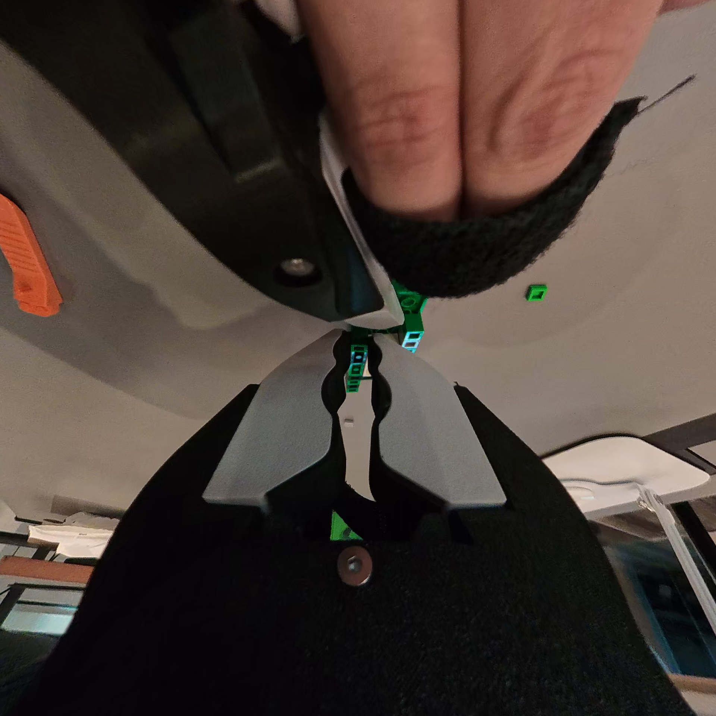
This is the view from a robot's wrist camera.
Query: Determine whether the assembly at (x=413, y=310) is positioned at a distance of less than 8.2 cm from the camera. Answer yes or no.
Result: No
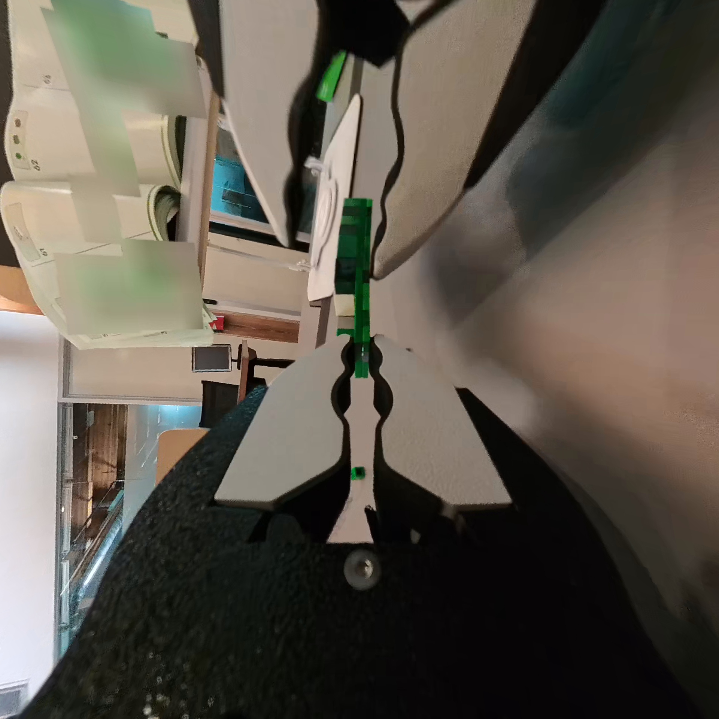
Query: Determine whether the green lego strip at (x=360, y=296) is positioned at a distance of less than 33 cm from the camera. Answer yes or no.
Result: Yes
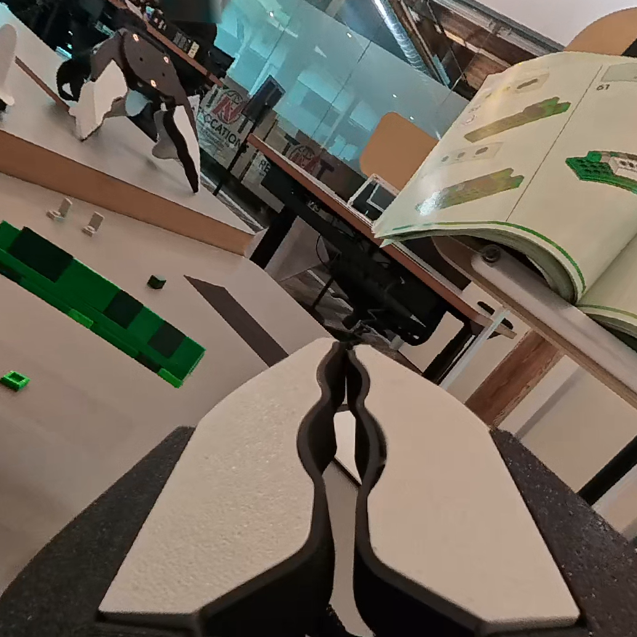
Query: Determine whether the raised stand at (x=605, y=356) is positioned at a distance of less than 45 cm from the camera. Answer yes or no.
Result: Yes
